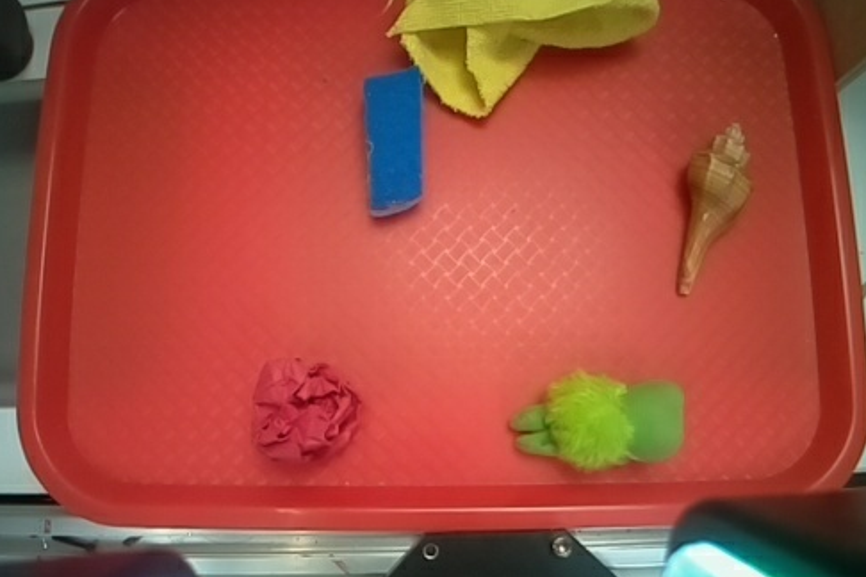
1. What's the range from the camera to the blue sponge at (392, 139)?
27.8 centimeters
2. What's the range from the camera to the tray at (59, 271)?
27.7 centimeters
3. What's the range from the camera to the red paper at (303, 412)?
24.5 centimeters
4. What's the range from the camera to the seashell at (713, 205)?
28.1 centimeters
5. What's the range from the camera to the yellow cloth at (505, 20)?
27.4 centimeters
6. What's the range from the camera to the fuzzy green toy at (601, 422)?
25.2 centimeters
